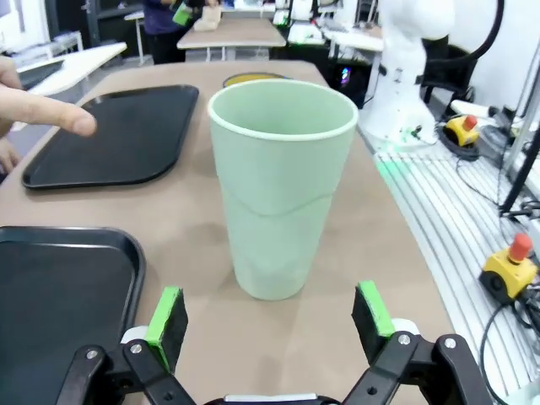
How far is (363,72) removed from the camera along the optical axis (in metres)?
2.563

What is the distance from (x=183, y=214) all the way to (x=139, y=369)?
10.18 inches

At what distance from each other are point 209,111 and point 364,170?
11.67 inches

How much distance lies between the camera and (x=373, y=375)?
0.247 ft

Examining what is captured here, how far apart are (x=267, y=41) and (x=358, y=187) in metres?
1.536

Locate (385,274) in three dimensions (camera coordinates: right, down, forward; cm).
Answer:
(11.3, 6.5, 27.8)

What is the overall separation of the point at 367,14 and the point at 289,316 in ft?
16.665

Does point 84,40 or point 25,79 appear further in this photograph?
point 84,40

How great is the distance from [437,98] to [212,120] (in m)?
4.099

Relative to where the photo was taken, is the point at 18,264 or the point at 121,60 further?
the point at 121,60

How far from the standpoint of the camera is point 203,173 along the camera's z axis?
38.6 centimetres

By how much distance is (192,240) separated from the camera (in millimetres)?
301

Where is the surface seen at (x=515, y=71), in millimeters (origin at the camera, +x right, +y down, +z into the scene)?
(2055, -1134, 1744)

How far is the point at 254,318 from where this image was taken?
241mm

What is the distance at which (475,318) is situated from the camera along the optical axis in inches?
14.92

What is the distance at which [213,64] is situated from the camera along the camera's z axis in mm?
779

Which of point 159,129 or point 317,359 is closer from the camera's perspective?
point 317,359

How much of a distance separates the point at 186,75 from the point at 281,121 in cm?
60.3

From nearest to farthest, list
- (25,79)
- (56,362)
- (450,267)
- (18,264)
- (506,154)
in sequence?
(56,362)
(18,264)
(450,267)
(506,154)
(25,79)

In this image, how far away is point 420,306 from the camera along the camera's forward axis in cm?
24.9

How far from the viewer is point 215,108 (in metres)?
0.175

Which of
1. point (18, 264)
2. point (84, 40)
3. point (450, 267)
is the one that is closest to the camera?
point (18, 264)

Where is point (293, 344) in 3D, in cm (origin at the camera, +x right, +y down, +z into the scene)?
(1.9, 10.8, 22.4)
